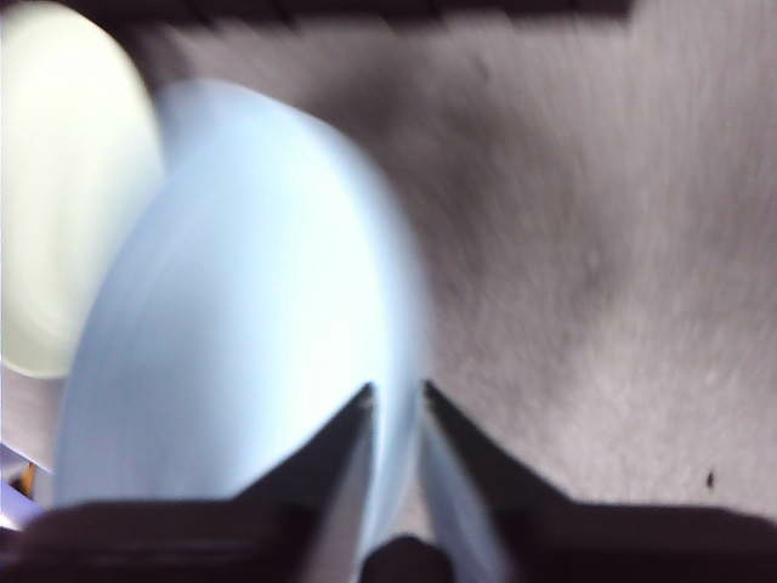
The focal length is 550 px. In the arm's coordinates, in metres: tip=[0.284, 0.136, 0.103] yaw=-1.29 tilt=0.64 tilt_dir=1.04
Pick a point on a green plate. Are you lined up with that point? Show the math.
Green plate: at (61, 182)
Where the gripper would land if lowered vertically: (514, 385)
Error right in the picture ≈ -0.277 m
Error up in the picture ≈ 0.108 m
Picture right, in the arm's axes = (cos(yaw), sin(yaw)) = (cos(-1.29), sin(-1.29)) = (0.277, -0.961)
Picture up, in the arm's axes = (-sin(yaw), cos(yaw)) = (0.961, 0.277)
Move = error right × picture right + error up × picture up = -0.277 × (0.277, -0.961) + 0.108 × (0.961, 0.277) = (0.027, 0.296) m
New position = tip + move = (0.284, 0.136) + (0.027, 0.296) = (0.311, 0.432) m
Length of the move = √(0.027² + 0.296²) = 0.297 m
Lined up (within 0.02 m)? 0.297 ≥ 0.02, so no
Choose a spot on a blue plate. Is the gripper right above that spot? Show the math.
Blue plate: at (244, 305)
Where the gripper would land if lowered vertically: (514, 385)
Error right in the picture ≈ -0.089 m
Error up in the picture ≈ 0.029 m
Picture right, in the arm's axes = (cos(yaw), sin(yaw)) = (cos(-1.29), sin(-1.29)) = (0.277, -0.961)
Picture up, in the arm's axes = (-sin(yaw), cos(yaw)) = (0.961, 0.277)
Move = error right × picture right + error up × picture up = -0.089 × (0.277, -0.961) + 0.029 × (0.961, 0.277) = (0.003, 0.094) m
New position = tip + move = (0.284, 0.136) + (0.003, 0.094) = (0.287, 0.230) m
Length of the move = √(0.003² + 0.094²) = 0.094 m
Lined up (within 0.02 m)? 0.094 ≥ 0.02, so no
